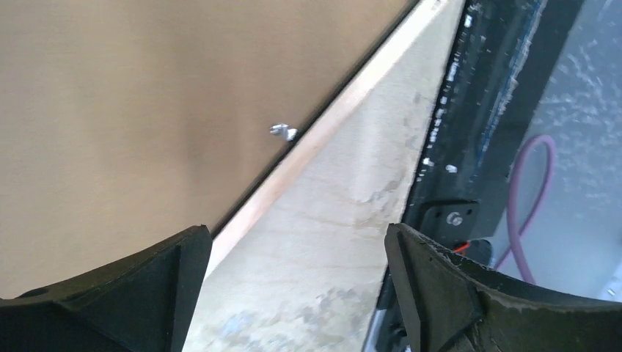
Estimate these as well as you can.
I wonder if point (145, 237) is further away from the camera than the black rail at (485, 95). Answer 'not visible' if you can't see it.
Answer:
No.
